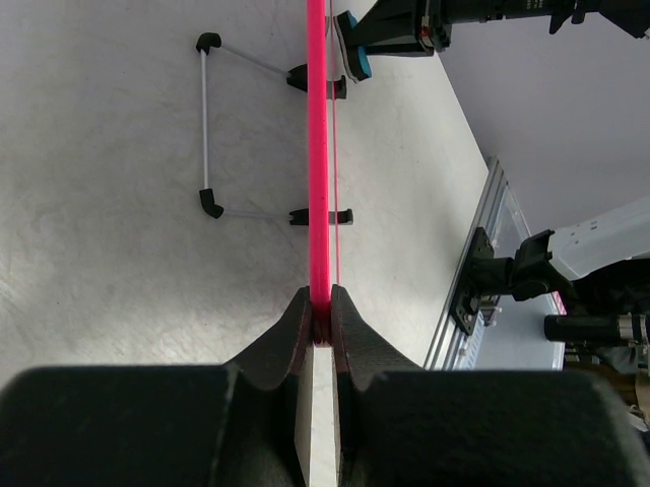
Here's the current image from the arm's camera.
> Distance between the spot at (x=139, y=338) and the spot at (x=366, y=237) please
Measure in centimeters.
About 27.9 cm apart.
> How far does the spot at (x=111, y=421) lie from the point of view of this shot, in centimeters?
Roughly 3.1 cm from the viewpoint.
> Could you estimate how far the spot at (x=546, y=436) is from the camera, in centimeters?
Maybe 3.0 cm.
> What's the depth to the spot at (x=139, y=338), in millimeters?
Somewhere near 274 mm.
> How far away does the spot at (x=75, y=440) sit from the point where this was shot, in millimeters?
Close to 30 mm.
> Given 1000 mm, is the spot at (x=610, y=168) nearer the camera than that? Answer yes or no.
yes
